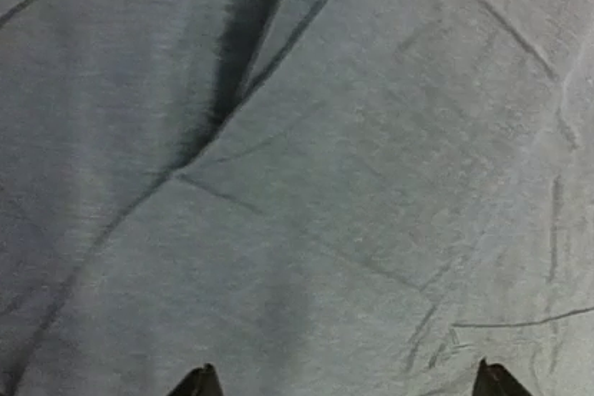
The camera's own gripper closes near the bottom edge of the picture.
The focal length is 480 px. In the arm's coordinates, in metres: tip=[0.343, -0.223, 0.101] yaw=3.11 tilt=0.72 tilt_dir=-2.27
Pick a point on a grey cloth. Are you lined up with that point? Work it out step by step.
Grey cloth: at (245, 132)
Going straight down, the gripper lands at: (240, 314)
Gap right in the picture ≈ 0.001 m
Gap up in the picture ≈ 0.065 m
Picture right, in the arm's axes = (cos(yaw), sin(yaw)) = (cos(3.11), sin(3.11)) = (-1.000, 0.032)
Picture up, in the arm's axes = (-sin(yaw), cos(yaw)) = (-0.032, -1.000)
Move = gap right × picture right + gap up × picture up = 0.001 × (-1.000, 0.032) + 0.065 × (-0.032, -1.000) = (-0.003, -0.065) m
Target = tip + move = (0.343, -0.223) + (-0.003, -0.065) = (0.340, -0.288) m
Distance to move = √((-0.003)² + (-0.065)²) = 0.065 m
Lined up (within 0.02 m)? 0.065 ≥ 0.02, so no
